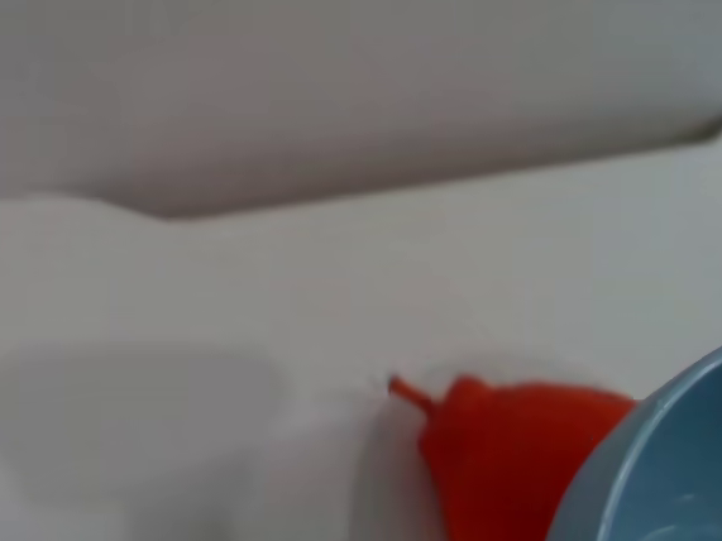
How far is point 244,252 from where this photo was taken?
318mm

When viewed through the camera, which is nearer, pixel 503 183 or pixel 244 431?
pixel 244 431

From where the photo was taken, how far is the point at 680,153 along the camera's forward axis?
1.412 ft

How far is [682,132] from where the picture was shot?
0.459 metres

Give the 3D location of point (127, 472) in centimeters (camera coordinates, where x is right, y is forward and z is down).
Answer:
(-7.8, 25.6, 6.7)

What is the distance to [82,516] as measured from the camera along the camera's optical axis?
9.67 inches

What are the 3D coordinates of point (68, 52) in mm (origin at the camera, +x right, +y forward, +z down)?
(-96, 252, -72)

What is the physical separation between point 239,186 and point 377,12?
10.1 centimetres

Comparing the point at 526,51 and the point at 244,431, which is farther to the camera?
the point at 526,51

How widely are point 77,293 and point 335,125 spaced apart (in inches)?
5.03

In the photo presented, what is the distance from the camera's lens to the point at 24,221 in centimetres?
29.8

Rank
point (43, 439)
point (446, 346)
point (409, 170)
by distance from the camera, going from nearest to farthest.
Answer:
point (43, 439)
point (446, 346)
point (409, 170)

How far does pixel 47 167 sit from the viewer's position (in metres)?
0.292

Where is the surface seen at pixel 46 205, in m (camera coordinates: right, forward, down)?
(-0.125, 0.305, -0.026)

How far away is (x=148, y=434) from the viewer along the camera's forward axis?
0.265 metres

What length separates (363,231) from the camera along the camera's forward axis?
1.118 ft

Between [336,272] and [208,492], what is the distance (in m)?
0.106

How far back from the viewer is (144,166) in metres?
0.310

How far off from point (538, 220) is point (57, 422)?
231 mm

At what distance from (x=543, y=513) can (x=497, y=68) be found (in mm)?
196

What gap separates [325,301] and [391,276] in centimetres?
3.4

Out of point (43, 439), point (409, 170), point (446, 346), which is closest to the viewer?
point (43, 439)

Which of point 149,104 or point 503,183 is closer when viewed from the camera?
point 149,104
